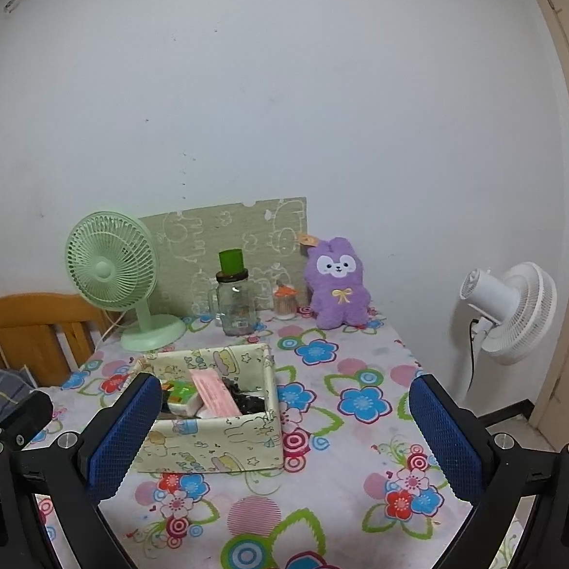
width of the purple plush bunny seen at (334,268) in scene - 11.9 cm
